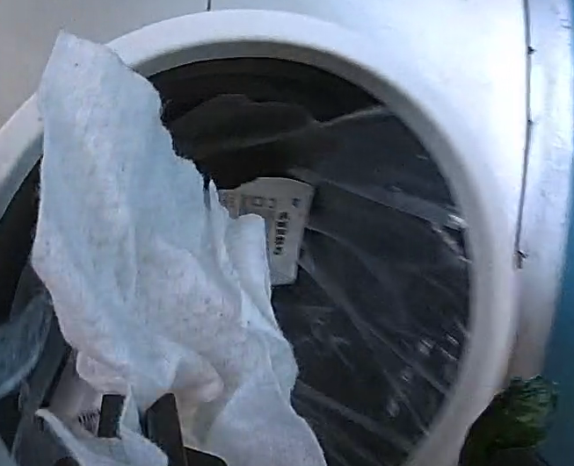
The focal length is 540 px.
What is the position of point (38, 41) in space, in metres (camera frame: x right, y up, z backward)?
(-0.185, 0.154, -0.370)

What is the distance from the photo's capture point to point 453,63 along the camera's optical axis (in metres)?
0.512

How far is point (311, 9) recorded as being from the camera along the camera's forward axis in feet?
1.491

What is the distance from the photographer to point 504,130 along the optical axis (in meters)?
0.543

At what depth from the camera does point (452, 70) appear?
1.680 feet

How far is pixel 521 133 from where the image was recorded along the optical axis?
55.3cm

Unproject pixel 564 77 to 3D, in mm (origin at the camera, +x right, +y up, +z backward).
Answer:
(311, 164, -511)

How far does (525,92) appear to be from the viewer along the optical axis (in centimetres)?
55.2

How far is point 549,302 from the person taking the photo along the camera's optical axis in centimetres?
50.8

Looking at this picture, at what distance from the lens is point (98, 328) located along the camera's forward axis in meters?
0.120

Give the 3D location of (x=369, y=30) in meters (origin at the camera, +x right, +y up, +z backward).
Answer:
(0.085, 0.186, -0.476)

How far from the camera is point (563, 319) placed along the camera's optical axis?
1.602 feet
